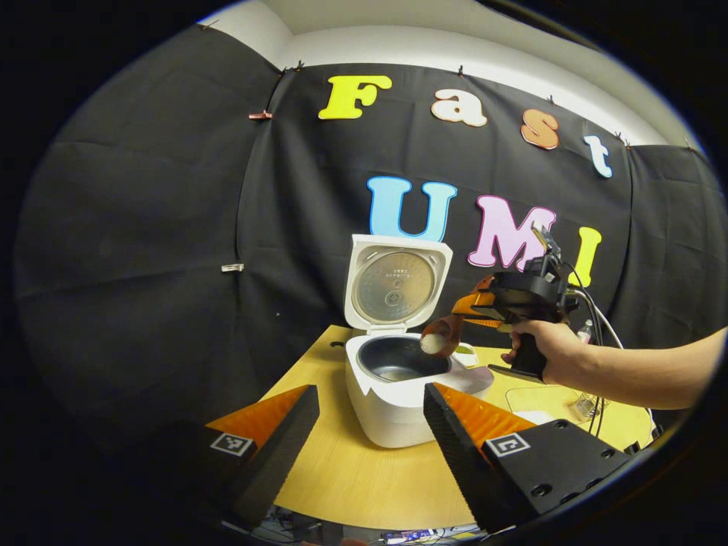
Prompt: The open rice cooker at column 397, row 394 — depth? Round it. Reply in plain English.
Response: Maybe 33 centimetres.

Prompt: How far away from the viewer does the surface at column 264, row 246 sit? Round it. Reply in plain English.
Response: Maybe 93 centimetres.

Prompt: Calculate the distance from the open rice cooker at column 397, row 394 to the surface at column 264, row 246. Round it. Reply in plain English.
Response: Around 84 centimetres, point to point.

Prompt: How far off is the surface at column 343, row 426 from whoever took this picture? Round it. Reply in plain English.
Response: The surface at column 343, row 426 sits about 43 centimetres away.

